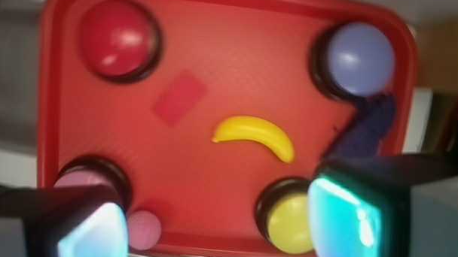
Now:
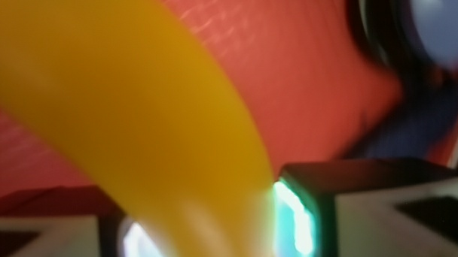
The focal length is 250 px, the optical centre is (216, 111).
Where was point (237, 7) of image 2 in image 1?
[261, 96]
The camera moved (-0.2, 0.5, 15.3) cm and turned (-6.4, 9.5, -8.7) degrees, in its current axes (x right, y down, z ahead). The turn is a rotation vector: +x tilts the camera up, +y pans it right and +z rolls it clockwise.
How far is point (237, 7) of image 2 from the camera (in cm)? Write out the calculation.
In image 1: (261, 96)
Lens distortion: small
With the camera's turn undone = (261, 96) rotated by (6.4, -9.5, 8.7) degrees = (223, 72)
Parallax in y = 72 - 7 = 65 px
Pixels from centre = 72 - 111 = -39 px
Depth = (focal length * move down - pixels from centre * move ahead) / parallax = (250 * 0.5 - (-39) * 15.3) / 65 = (125 - (-596.7)) / 65 = 721.7 / 65 = 11.1 cm
